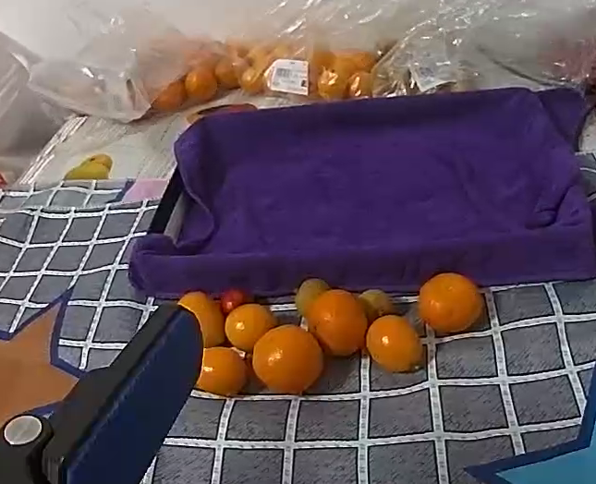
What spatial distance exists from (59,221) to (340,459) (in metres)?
0.38

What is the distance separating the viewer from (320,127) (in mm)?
541

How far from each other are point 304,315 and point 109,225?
233mm

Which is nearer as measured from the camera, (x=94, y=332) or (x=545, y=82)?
(x=94, y=332)

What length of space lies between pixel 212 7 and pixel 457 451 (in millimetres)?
604

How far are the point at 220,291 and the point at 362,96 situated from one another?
0.28 m

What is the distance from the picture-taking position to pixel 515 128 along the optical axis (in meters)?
0.48

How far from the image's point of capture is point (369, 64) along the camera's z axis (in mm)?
597

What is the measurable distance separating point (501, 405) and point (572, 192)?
0.555 feet

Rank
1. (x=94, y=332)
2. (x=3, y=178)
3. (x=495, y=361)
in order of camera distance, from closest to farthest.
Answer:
(x=495, y=361), (x=94, y=332), (x=3, y=178)

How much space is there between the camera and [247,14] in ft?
2.16

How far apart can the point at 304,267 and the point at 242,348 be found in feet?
0.23

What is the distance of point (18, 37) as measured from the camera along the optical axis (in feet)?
2.58

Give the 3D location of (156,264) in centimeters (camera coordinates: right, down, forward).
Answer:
(-10.5, 1.9, 41.4)

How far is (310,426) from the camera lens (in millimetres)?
326

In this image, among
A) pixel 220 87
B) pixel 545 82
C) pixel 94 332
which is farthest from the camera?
pixel 220 87

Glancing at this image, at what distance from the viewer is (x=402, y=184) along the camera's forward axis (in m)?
0.47

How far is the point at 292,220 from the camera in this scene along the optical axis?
467 mm

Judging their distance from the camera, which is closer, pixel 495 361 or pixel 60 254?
pixel 495 361

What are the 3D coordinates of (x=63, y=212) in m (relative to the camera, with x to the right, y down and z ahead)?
(-0.241, -0.021, 0.545)

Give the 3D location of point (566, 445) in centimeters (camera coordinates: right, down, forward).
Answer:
(13.8, 11.7, 27.2)

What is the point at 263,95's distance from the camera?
0.65m

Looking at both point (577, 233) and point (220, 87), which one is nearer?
point (577, 233)
